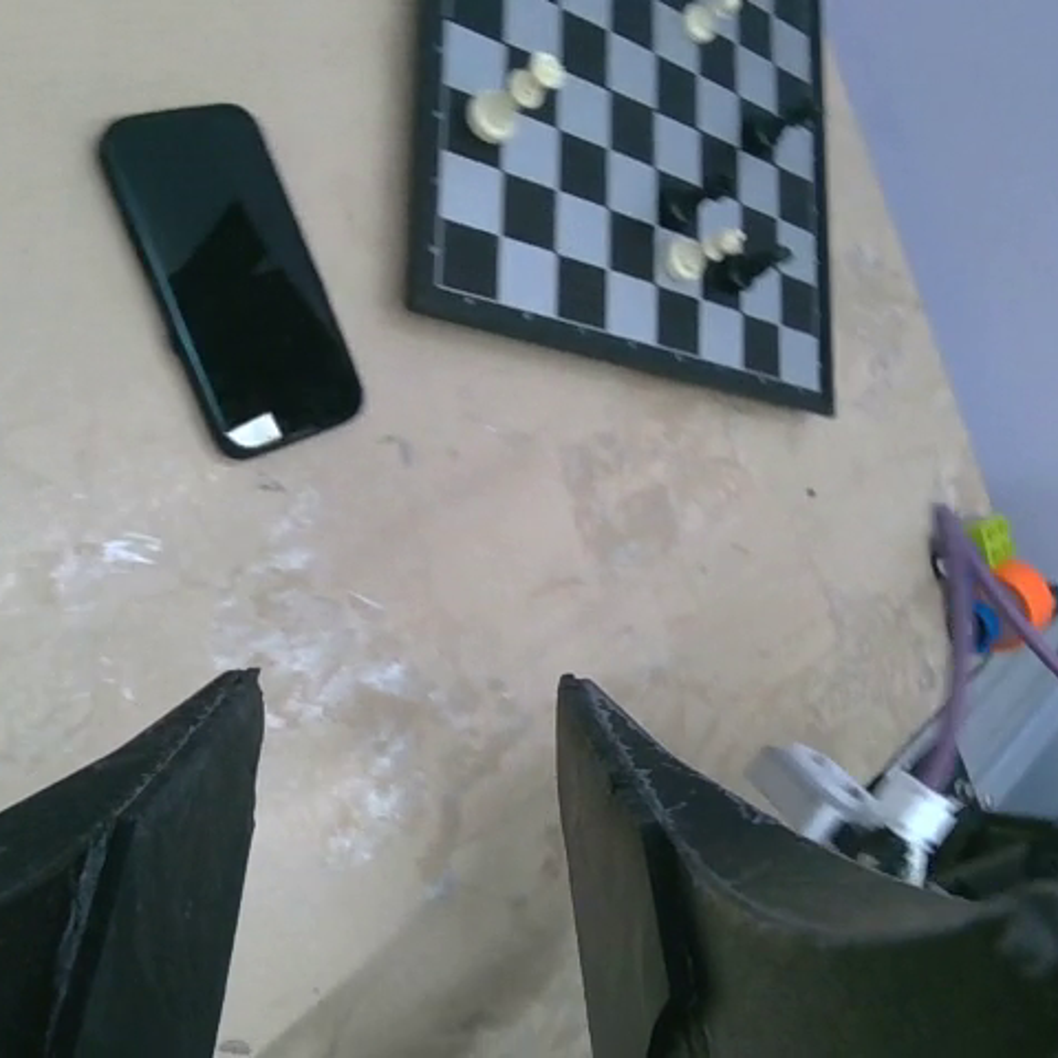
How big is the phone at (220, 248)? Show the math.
Physical size ≈ 15.0 cm
Edge pixels: (166, 110), (297, 440)
Size in the image = √((297 − 166)² + (440 − 110)²) = 355 px
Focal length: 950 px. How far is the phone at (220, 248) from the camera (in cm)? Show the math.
Distance = focal length × physical size / size in the image = 950 × 15.0 / 355 = 40.1 cm
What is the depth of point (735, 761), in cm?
56.3
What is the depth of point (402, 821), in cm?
44.0
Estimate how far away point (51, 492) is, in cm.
37.3
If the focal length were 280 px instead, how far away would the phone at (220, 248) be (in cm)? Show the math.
Distance = focal length × physical size / size in the image = 280 × 15.0 / 355 = 11.8 cm
